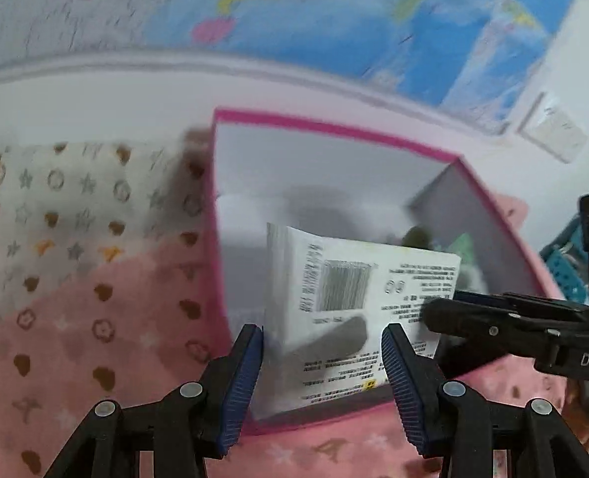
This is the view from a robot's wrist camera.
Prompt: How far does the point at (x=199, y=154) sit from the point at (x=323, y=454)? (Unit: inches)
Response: 11.4 in

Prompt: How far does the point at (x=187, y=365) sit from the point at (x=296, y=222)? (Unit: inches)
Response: 7.2 in

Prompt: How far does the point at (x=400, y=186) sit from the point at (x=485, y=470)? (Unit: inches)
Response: 13.9 in

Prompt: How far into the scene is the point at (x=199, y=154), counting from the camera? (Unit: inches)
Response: 11.4 in

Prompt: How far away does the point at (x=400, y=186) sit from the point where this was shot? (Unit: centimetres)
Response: 36.2 cm

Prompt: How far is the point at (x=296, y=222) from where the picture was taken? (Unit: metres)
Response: 0.324 m

